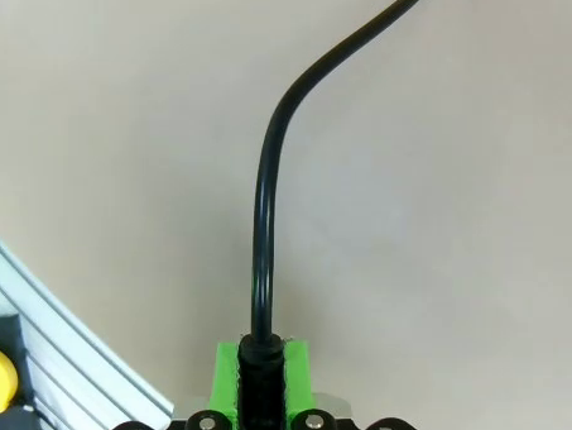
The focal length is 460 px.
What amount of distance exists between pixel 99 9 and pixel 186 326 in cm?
19.7

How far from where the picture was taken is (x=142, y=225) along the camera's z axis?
0.244m

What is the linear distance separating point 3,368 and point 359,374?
0.324m

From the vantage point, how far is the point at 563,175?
0.250 m

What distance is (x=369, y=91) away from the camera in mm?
247

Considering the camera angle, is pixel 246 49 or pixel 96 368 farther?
pixel 96 368

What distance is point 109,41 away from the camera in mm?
244

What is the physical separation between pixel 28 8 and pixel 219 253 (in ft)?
0.663

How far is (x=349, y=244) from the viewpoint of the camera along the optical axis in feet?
0.812

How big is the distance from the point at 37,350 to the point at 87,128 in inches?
10.20

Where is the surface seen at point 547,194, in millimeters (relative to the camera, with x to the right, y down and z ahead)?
(161, -15, 250)

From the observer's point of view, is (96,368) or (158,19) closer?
(158,19)

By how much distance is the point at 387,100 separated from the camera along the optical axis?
248 millimetres

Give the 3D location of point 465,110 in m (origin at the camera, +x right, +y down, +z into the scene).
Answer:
(0.104, -0.061, 0.249)

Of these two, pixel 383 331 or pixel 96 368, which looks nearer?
pixel 383 331

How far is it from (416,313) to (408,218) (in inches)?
2.11

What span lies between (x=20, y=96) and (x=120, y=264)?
12.3cm

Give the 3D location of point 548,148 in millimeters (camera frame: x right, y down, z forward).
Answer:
(163, -43, 250)

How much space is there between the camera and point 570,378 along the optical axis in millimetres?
252

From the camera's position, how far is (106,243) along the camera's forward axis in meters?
0.244

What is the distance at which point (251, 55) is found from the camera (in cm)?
24.6
